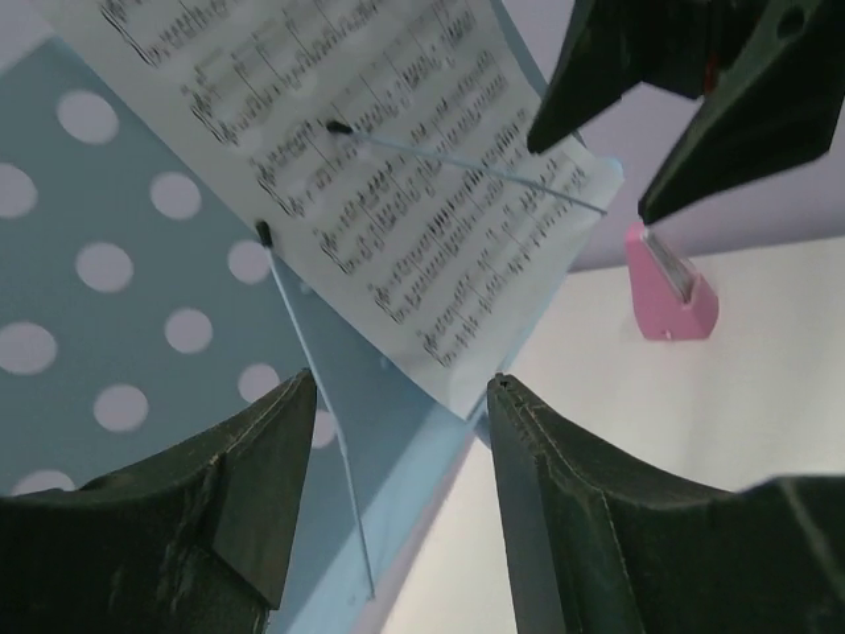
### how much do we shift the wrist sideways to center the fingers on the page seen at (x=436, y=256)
Right by 1.3 centimetres.

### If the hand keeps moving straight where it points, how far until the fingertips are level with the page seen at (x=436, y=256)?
15.0 centimetres.

